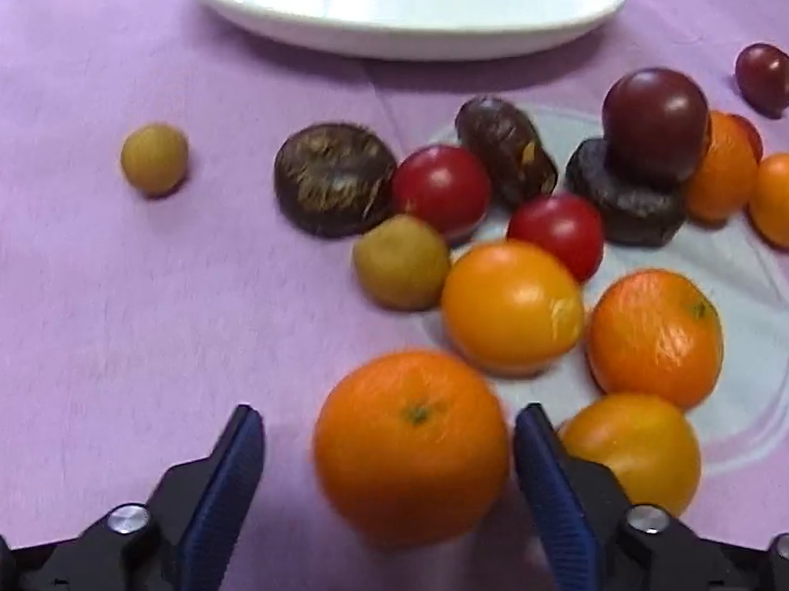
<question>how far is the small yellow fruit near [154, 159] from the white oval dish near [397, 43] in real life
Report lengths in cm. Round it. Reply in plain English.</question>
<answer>As the crow flies, the white oval dish to the small yellow fruit is 10 centimeters.</answer>
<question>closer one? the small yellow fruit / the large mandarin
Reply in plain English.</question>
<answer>The nearer to the camera, of the small yellow fruit and the large mandarin, is the large mandarin.</answer>
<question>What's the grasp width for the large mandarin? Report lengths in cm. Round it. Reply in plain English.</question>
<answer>The breadth of the large mandarin is about 4 centimeters.</answer>
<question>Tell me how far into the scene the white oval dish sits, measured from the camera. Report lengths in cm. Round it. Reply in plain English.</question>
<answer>Measured from the camera, the white oval dish is 19 centimeters away.</answer>
